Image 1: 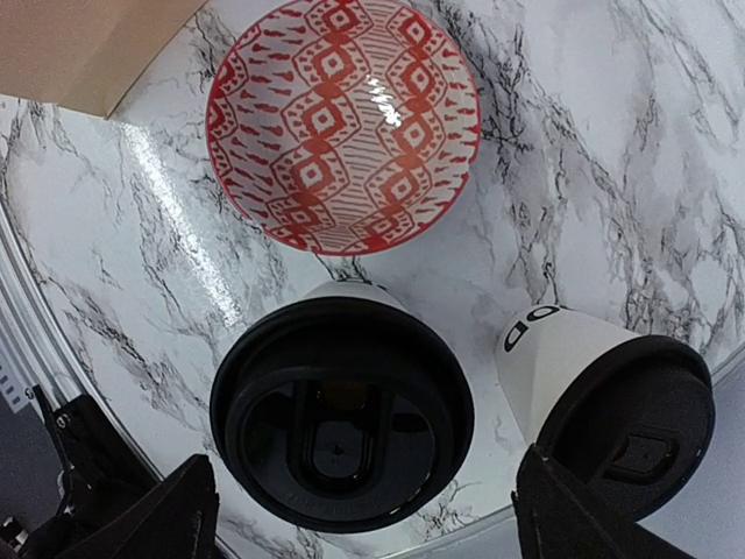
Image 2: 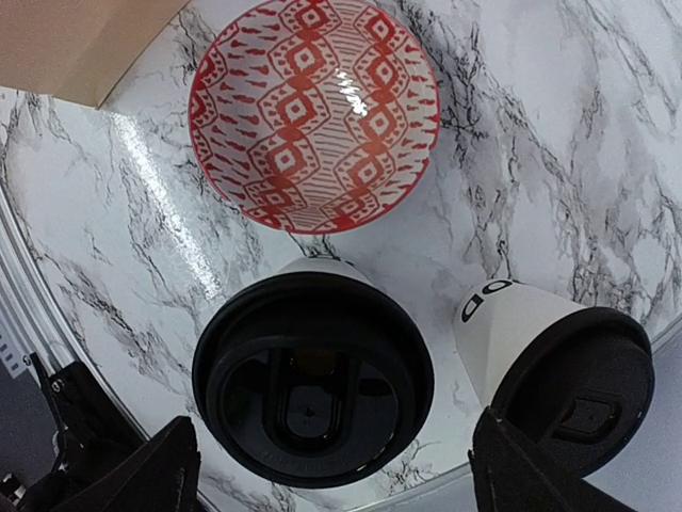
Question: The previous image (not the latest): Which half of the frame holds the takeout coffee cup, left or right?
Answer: Right.

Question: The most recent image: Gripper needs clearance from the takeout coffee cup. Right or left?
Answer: Left.

